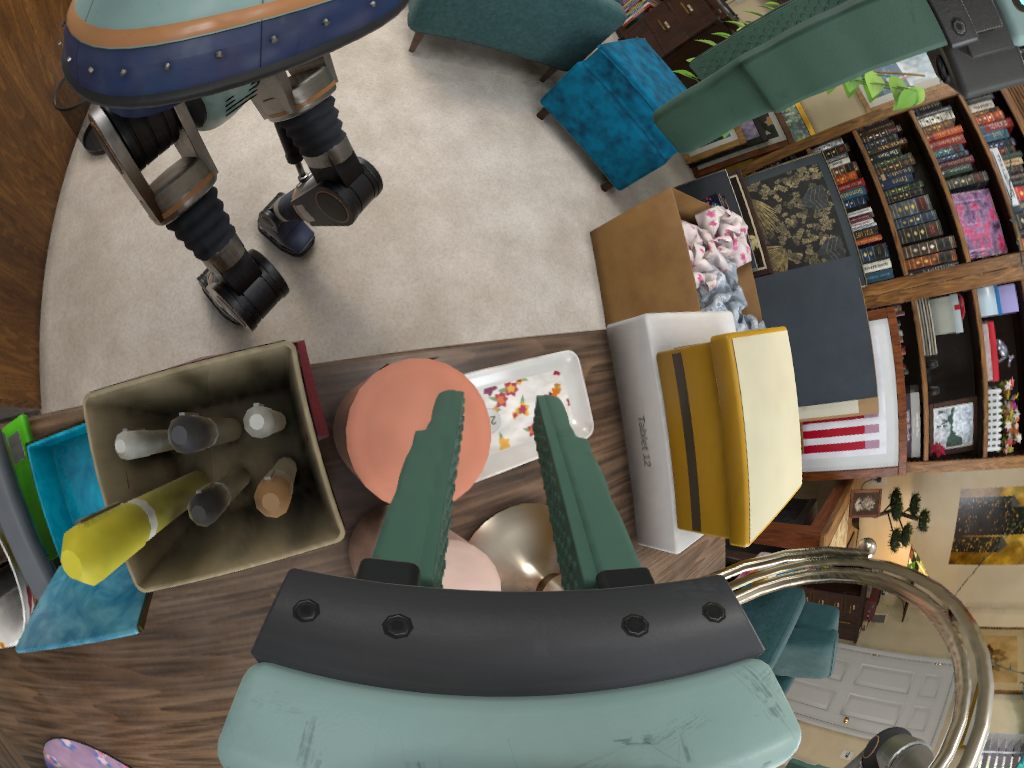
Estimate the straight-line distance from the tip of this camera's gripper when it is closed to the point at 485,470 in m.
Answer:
0.21

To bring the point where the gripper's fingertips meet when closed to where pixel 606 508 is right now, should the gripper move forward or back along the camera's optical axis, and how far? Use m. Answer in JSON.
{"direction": "back", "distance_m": 0.072}

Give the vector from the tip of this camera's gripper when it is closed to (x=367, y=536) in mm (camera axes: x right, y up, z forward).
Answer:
(-104, -104, 96)

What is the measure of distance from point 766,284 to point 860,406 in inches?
31.20

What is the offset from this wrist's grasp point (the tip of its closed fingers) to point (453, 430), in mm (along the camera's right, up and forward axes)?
(-14, -4, -38)

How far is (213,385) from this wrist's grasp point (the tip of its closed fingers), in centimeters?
18.7

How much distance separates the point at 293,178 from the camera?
0.96 meters

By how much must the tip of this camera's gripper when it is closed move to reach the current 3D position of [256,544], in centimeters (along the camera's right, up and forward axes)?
(-14.3, -8.2, 0.9)

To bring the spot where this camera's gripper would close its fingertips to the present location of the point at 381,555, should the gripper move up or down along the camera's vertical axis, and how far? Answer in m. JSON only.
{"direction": "down", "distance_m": 0.025}

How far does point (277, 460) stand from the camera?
0.878 feet

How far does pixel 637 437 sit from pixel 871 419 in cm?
184.3

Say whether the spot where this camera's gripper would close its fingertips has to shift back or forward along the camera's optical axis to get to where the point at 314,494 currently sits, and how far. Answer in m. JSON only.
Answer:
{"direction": "forward", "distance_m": 0.099}

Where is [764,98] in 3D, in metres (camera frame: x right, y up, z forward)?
(0.070, 0.079, 0.070)

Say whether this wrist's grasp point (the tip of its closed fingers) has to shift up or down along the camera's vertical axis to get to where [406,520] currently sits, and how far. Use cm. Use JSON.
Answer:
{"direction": "down", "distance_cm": 2.1}

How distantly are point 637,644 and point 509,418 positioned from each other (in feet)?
1.12

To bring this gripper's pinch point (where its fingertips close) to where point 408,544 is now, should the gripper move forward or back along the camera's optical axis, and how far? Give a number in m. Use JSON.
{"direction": "back", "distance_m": 0.090}

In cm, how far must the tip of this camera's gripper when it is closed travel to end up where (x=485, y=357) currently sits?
22.0

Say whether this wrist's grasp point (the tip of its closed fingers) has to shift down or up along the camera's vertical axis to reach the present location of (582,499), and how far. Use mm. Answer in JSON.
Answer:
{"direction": "down", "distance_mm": 19}

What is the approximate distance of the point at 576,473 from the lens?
109mm

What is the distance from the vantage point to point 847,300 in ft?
4.37
